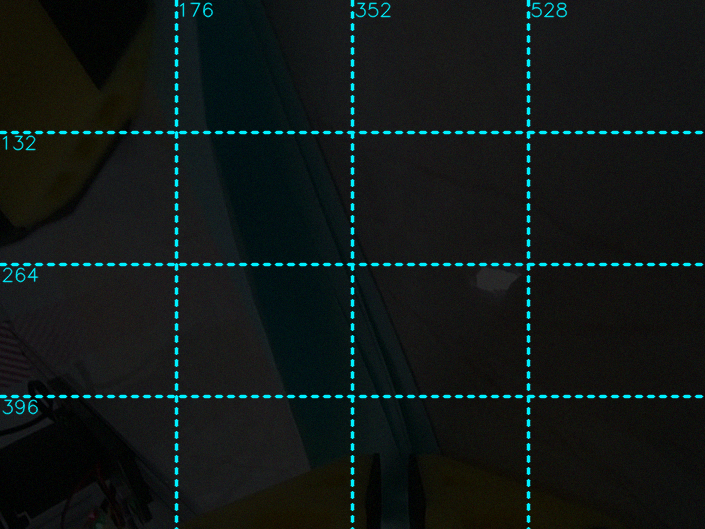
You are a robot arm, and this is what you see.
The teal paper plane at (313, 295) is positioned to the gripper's left.
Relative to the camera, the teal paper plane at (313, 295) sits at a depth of 3.9 in.
